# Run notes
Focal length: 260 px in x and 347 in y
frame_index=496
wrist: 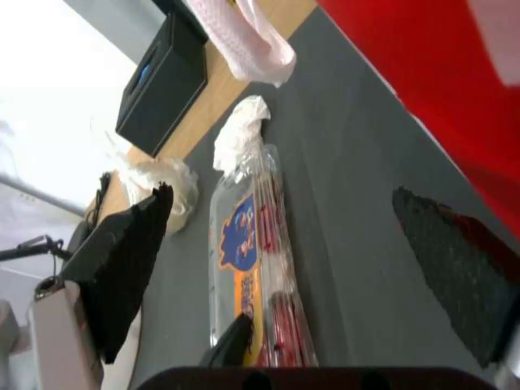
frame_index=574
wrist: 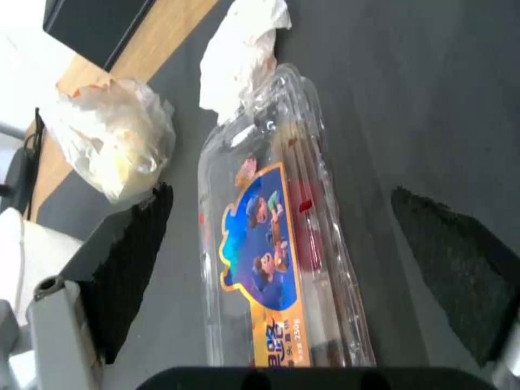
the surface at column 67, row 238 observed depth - 13 inches
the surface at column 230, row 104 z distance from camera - 8 inches
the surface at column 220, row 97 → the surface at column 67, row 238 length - 11 inches
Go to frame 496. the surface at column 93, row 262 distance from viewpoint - 3 inches
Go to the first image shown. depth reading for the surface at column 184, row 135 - 21 inches
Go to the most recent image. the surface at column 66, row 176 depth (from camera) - 19 inches
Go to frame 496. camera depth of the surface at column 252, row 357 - 8 inches
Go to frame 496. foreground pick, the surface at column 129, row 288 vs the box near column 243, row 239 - the surface at column 129, row 288
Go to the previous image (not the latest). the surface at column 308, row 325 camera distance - 9 inches
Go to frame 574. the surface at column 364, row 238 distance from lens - 6 inches
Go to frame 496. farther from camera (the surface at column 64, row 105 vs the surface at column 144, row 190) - the surface at column 64, row 105
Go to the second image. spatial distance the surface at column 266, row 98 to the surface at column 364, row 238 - 4 inches
